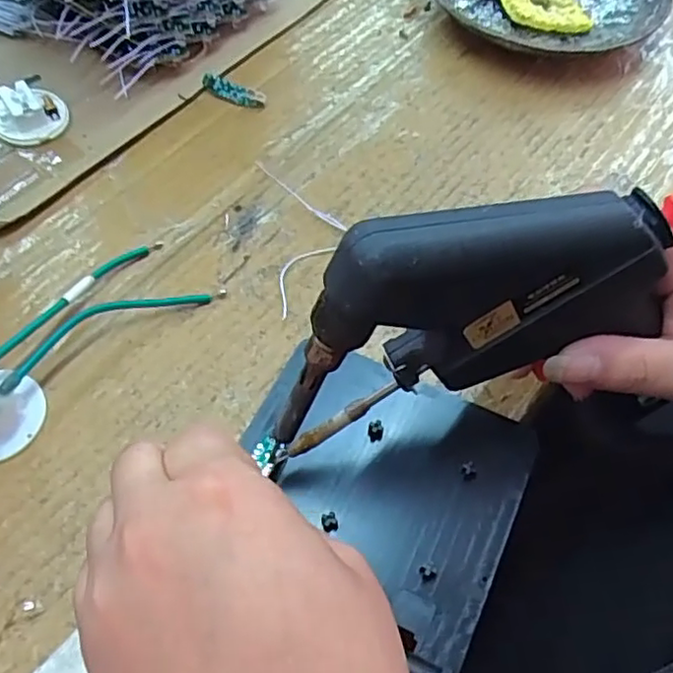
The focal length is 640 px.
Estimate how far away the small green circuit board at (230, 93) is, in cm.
37.7
